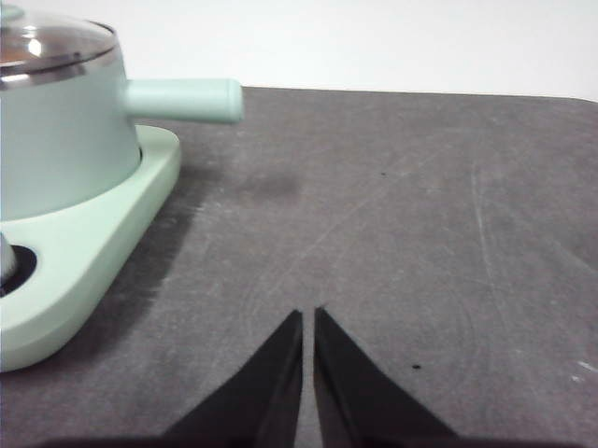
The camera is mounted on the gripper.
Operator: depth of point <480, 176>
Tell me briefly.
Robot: The depth of point <480, 176> is 45.0 cm.
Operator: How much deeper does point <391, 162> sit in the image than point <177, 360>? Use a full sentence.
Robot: The depth offset of point <391, 162> relative to point <177, 360> is 22.4 cm.
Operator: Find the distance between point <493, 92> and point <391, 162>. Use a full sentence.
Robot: The segment joining point <493, 92> and point <391, 162> has a length of 33.6 cm.
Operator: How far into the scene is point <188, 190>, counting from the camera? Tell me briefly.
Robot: The camera depth at point <188, 190> is 40.9 cm.
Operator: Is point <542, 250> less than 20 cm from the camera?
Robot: Nope
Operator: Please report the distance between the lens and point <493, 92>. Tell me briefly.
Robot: Point <493, 92> appears at a camera distance of 69.1 cm.
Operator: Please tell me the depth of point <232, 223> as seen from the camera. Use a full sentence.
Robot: From the viewpoint of this photo, point <232, 223> is 36.6 cm away.
